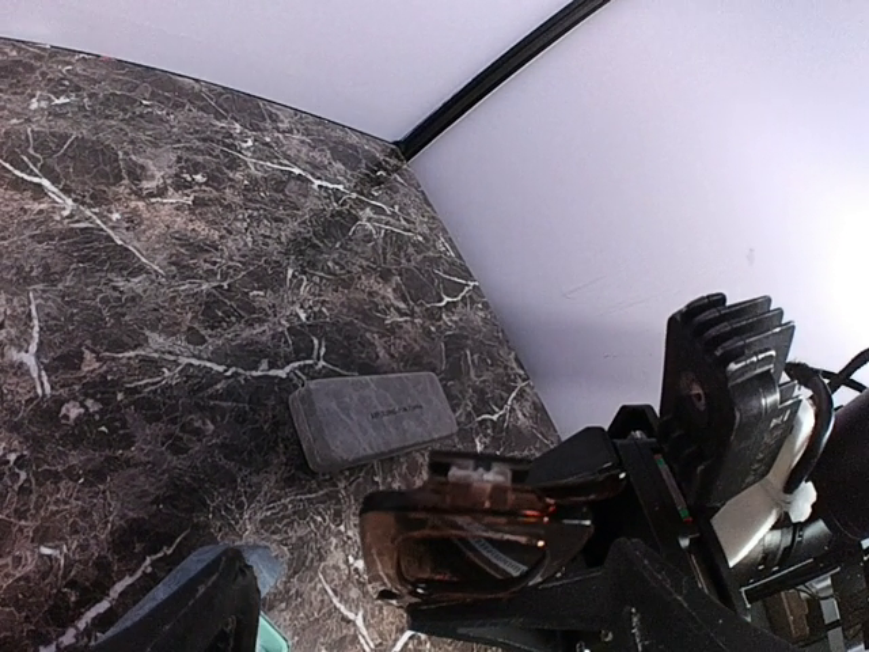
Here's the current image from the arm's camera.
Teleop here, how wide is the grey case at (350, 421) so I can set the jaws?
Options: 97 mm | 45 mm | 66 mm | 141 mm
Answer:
66 mm
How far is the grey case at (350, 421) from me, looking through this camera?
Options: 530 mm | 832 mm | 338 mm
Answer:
338 mm
